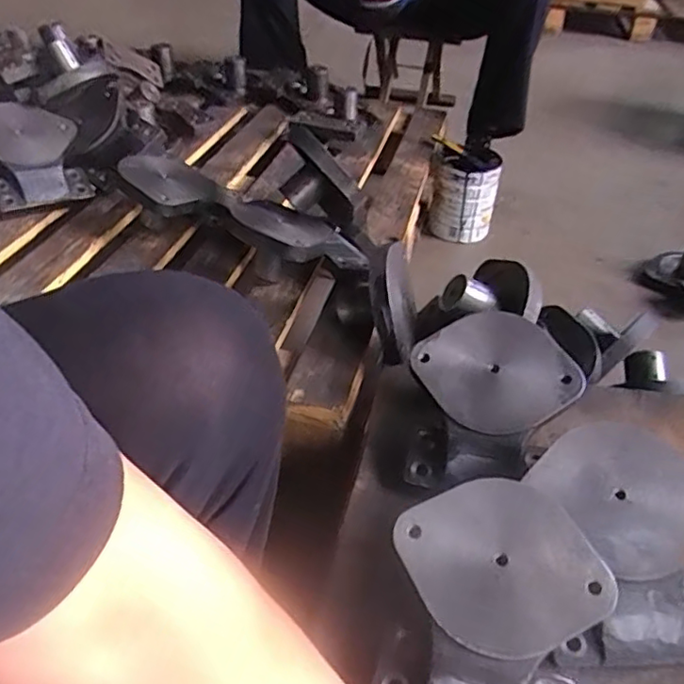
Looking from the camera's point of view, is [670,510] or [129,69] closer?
[670,510]

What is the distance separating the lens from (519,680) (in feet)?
1.488

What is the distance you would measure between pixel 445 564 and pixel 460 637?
0.173 ft

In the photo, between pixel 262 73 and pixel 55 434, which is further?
pixel 262 73

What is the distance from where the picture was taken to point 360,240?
90.1 cm

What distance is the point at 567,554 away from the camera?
49.0cm

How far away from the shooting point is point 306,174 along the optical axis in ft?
2.769

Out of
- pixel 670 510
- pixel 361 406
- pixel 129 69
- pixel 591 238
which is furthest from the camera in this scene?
pixel 129 69

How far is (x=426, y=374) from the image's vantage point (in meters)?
0.647

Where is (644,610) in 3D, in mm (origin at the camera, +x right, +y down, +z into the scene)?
(243, 215, 492)

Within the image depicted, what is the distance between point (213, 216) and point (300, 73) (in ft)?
2.470

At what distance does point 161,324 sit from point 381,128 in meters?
1.110

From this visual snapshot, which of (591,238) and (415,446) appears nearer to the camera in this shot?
(415,446)

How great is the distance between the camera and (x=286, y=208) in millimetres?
905

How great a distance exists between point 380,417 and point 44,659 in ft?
1.644

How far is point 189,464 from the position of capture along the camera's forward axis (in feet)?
0.837

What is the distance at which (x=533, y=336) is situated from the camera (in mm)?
640

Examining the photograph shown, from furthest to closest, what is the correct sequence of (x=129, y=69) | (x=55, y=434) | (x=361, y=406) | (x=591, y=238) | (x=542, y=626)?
(x=129, y=69), (x=591, y=238), (x=361, y=406), (x=542, y=626), (x=55, y=434)

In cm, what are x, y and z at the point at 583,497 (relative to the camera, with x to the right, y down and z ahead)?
(20.7, 13.3, 52.6)

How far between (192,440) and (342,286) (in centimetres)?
54.9

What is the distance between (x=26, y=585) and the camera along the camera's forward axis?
18.0cm

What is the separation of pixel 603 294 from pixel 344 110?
649mm

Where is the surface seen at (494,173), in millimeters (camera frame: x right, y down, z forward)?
(290, -320, 1177)
